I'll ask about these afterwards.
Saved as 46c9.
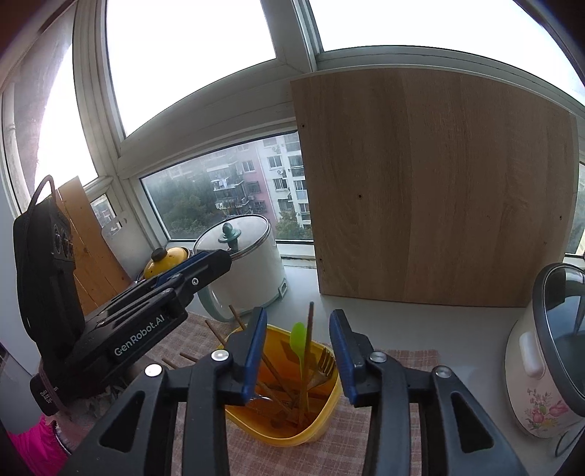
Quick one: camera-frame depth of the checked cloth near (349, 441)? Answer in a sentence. The checked cloth near (349, 441) is at a depth of 22.5 centimeters.
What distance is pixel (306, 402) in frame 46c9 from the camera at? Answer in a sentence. Relative to the camera, pixel (306, 402) in frame 46c9 sits at a depth of 24.5 centimeters.
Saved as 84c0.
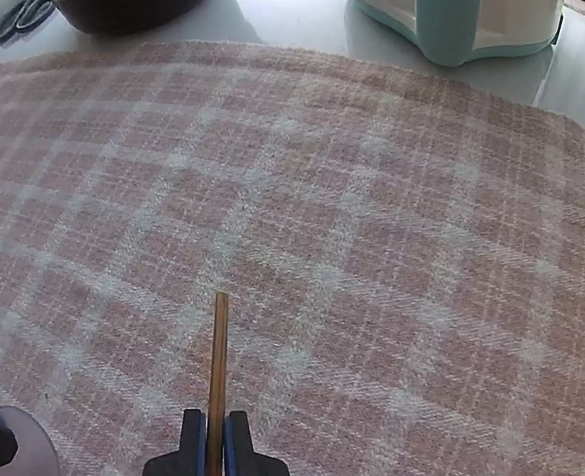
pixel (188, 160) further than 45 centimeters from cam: No.
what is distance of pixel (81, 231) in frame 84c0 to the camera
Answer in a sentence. The estimated depth of pixel (81, 231) in frame 84c0 from the camera is 20.7 centimeters.
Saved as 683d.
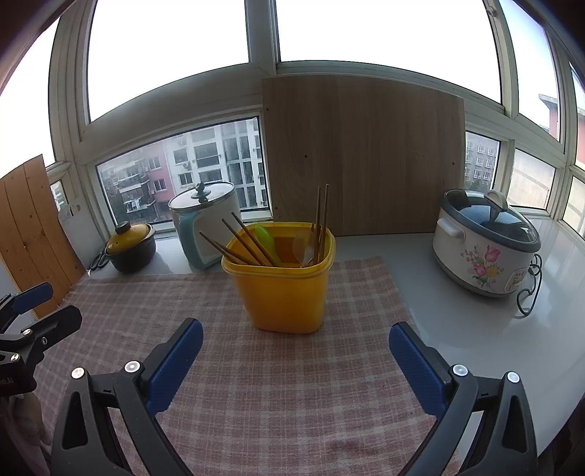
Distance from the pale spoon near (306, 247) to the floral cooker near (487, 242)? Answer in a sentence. The Euclidean distance from the floral cooker near (487, 242) to the pale spoon near (306, 247) measures 32.7 centimeters.
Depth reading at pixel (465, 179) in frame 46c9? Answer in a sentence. From the lens, pixel (465, 179) in frame 46c9 is about 25.4 centimeters away.
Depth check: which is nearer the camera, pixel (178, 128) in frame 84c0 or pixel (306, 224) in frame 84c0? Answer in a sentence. Of pixel (178, 128) in frame 84c0 and pixel (306, 224) in frame 84c0, the camera is closer to pixel (306, 224) in frame 84c0.
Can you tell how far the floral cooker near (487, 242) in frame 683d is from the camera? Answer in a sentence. The estimated depth of the floral cooker near (487, 242) in frame 683d from the camera is 28.8 centimeters.
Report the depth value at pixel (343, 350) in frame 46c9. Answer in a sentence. From where the picture was taken, pixel (343, 350) in frame 46c9 is about 8.7 centimeters away.
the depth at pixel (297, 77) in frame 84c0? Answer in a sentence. The camera sees pixel (297, 77) in frame 84c0 at a depth of 24.5 centimeters.
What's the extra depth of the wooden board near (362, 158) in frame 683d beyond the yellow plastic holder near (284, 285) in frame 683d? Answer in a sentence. Along the optical axis, the wooden board near (362, 158) in frame 683d is offset behind the yellow plastic holder near (284, 285) in frame 683d by 21.8 centimeters.
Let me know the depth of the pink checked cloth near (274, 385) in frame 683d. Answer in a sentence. The distance from the camera to the pink checked cloth near (274, 385) in frame 683d is 27.4 centimeters.
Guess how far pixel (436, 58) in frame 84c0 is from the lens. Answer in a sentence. The distance from the camera to pixel (436, 58) in frame 84c0 is 22.0 centimeters.
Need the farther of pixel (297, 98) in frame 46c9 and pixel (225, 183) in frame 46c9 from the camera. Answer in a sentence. Comparing how far pixel (297, 98) in frame 46c9 and pixel (225, 183) in frame 46c9 are from the camera, the farther is pixel (225, 183) in frame 46c9.
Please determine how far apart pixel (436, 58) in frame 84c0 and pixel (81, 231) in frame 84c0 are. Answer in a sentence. Pixel (436, 58) in frame 84c0 and pixel (81, 231) in frame 84c0 sit about 22.6 centimeters from each other.
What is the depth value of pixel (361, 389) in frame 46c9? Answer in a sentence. Pixel (361, 389) in frame 46c9 sits 6.8 centimeters from the camera.
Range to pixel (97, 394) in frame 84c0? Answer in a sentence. The estimated depth of pixel (97, 394) in frame 84c0 from the camera is 16.2 centimeters.
